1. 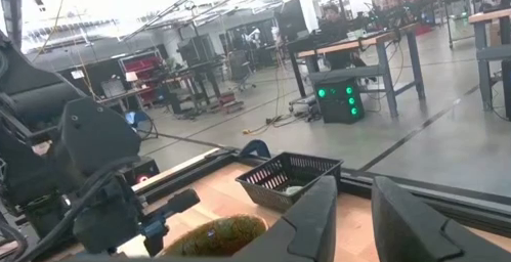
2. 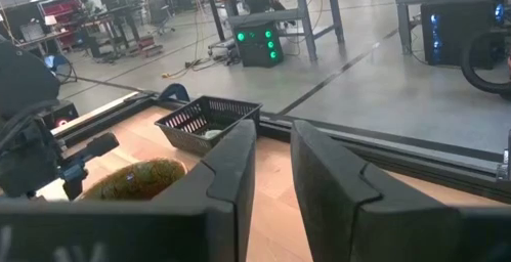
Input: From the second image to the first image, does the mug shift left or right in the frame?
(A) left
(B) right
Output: (B)
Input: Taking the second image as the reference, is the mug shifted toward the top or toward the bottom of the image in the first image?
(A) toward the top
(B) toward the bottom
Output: (B)
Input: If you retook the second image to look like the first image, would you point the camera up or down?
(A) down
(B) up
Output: (B)
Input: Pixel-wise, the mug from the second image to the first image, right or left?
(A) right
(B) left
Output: (A)
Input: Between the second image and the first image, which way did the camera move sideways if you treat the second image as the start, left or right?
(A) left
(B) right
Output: (A)
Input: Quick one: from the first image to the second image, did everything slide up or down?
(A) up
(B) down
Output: (A)
